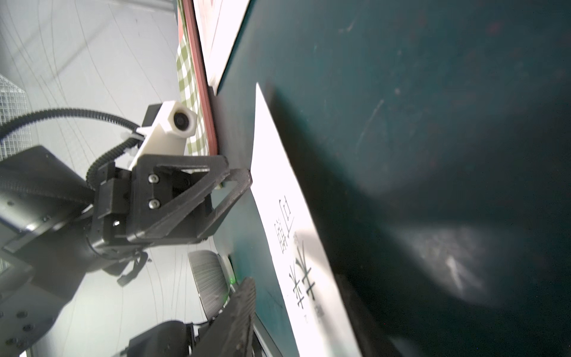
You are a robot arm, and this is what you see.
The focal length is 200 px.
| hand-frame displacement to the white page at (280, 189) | 0.005 m to the left; 0.028 m up; 0.041 m forward |
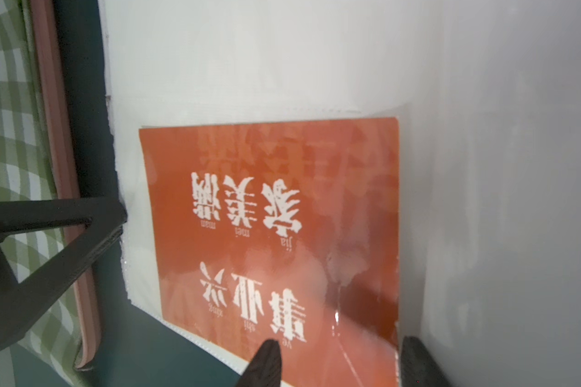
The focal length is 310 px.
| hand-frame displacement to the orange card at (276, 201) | 0.022 m to the left; 0.028 m up; 0.044 m forward |
